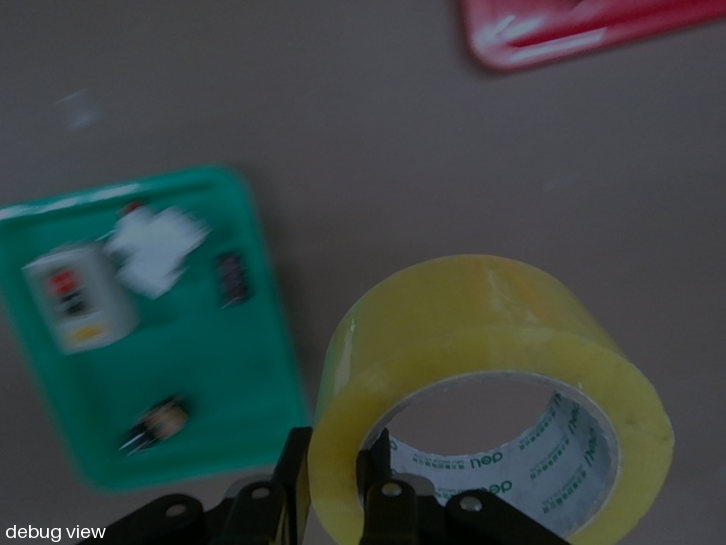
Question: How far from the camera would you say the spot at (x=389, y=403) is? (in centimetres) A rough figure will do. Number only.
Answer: 13

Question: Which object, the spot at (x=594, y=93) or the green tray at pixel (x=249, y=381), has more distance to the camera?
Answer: green tray at pixel (x=249, y=381)

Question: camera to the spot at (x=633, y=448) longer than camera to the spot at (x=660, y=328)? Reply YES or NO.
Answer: NO

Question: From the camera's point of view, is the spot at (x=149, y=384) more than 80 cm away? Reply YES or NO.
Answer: NO

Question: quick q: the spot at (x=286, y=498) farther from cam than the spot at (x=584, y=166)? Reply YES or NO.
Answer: NO

